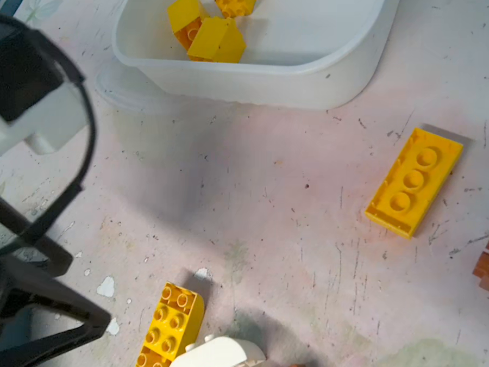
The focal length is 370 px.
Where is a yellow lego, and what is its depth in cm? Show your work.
Pixel: (408, 191)
Endpoints: (386, 227), (441, 137)
Size in the image = √((441 - 386)² + (227 - 137)²) = 105 px
Physical size ≈ 6.6 cm
Distance from the camera = focal length × physical size / size in the image = 370 × 6.6 / 105 = 23.3 cm
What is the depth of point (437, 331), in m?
0.216
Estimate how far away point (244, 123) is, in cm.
32.7
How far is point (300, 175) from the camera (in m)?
0.287
